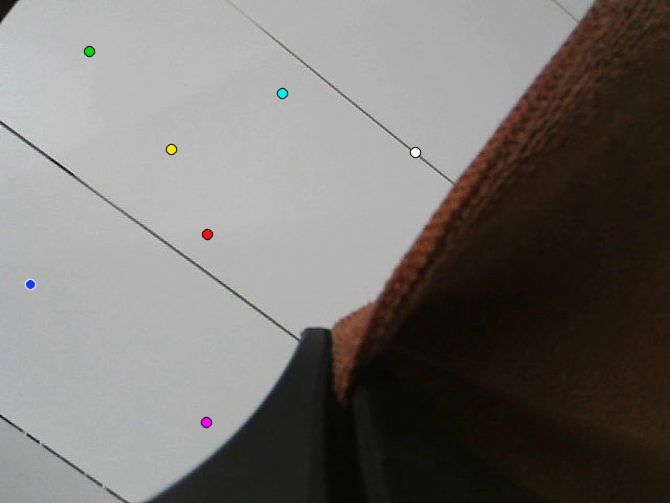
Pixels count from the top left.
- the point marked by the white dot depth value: 63 centimeters
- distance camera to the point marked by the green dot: 59 centimeters
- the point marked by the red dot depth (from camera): 60 centimeters
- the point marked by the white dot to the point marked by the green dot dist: 32 centimeters
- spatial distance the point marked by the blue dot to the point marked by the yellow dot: 17 centimeters
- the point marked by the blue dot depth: 57 centimeters
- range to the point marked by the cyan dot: 61 centimeters
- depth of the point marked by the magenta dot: 59 centimeters
